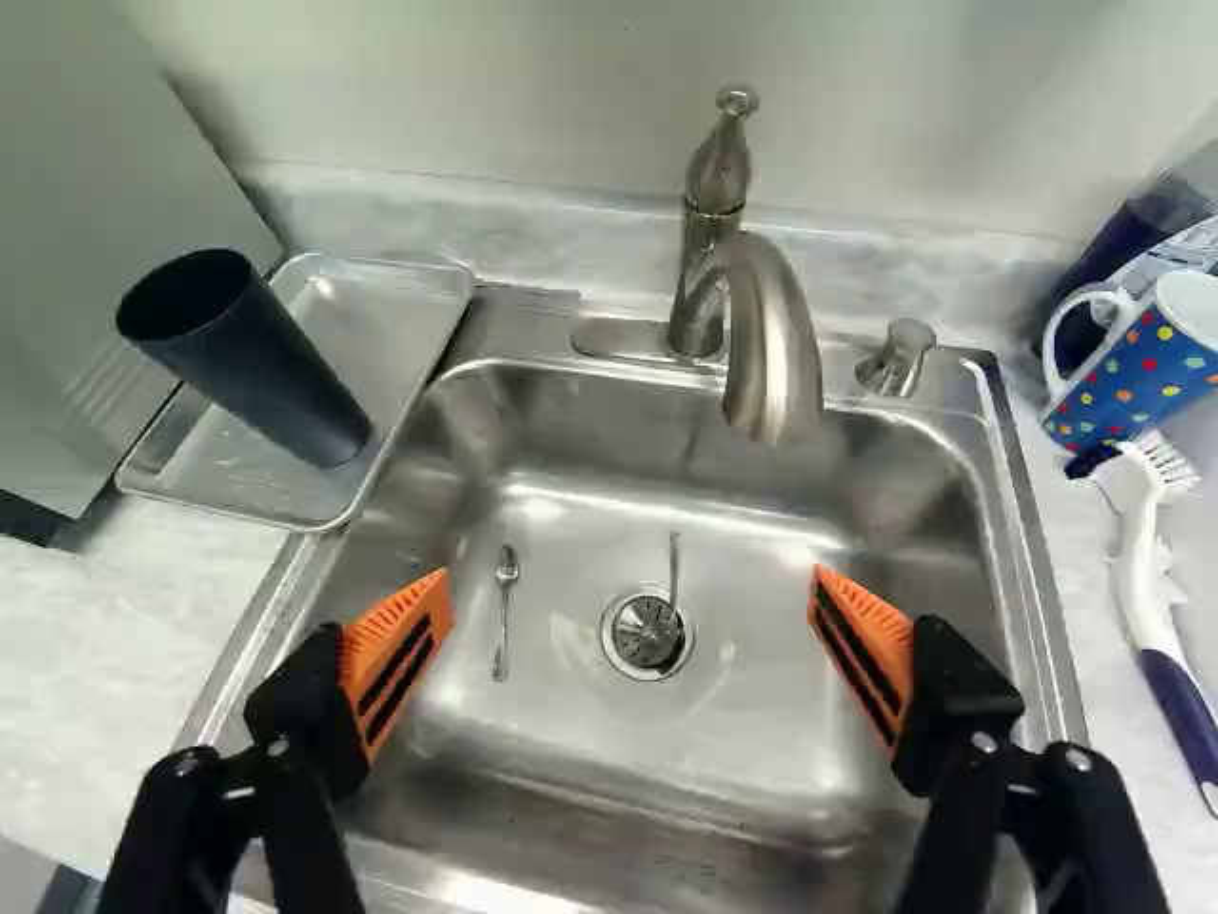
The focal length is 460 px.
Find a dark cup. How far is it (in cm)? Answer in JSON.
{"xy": [259, 360], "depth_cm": 30.8}
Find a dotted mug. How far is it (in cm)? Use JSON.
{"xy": [1137, 393], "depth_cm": 34.0}
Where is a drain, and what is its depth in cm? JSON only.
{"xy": [646, 638], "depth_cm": 55.4}
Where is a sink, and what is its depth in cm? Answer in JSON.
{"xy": [571, 732], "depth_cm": 50.8}
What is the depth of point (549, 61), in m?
0.374
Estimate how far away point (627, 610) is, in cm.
57.1
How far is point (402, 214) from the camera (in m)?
0.493
